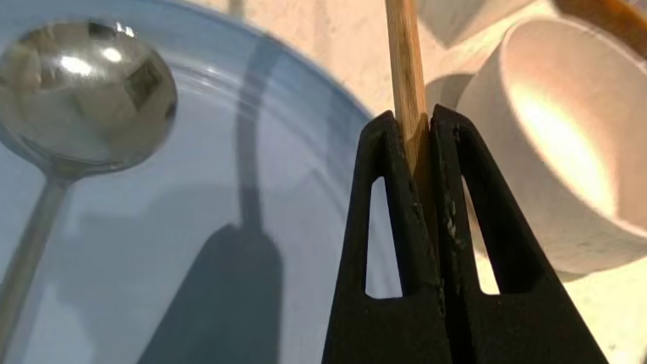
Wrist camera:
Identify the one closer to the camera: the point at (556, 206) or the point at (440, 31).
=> The point at (556, 206)
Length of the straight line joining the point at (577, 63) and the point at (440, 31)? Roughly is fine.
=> Approx. 3 inches
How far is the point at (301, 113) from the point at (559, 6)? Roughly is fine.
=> Approx. 10 inches
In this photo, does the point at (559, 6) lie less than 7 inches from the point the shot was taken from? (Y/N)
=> N
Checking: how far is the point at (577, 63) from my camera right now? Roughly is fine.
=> Approx. 10 inches
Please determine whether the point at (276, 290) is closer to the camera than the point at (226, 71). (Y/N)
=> Y
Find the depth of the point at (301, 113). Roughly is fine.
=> Approx. 8 inches
